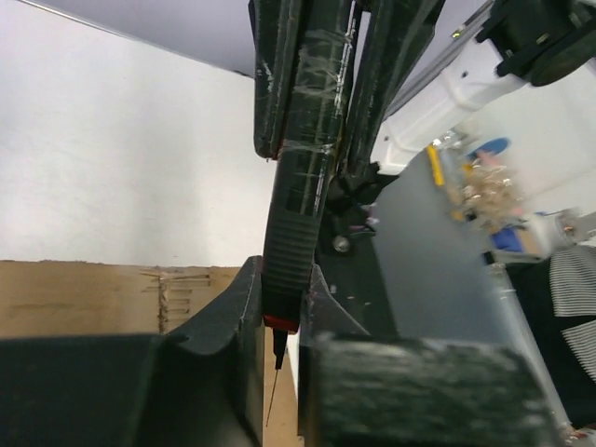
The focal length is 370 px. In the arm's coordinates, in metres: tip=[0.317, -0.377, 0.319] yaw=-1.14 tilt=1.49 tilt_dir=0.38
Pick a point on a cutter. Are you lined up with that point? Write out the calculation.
Cutter: pixel (293, 205)
Where the gripper would land if it went straight down: (129, 384)
Gap right in the picture ≈ -0.021 m (as if seen from straight overhead; perspective puts the point's pixel right of the landing spot)
Gap up in the picture ≈ -0.002 m
Picture right, in the arm's axes = (cos(yaw), sin(yaw)) = (cos(-1.14), sin(-1.14)) = (0.418, -0.909)
Picture up, in the arm's axes = (-sin(yaw), cos(yaw)) = (0.909, 0.418)
Move = gap right · picture right + gap up · picture up = -0.021 · (0.418, -0.909) + (-0.002) · (0.909, 0.418) = (-0.011, 0.018) m
New position = tip + move = (0.317, -0.377) + (-0.011, 0.018) = (0.306, -0.359) m
Length of the move = √((-0.011)² + 0.018²) = 0.021 m
Lined up (within 0.02 m)? 0.021 ≥ 0.02, so no
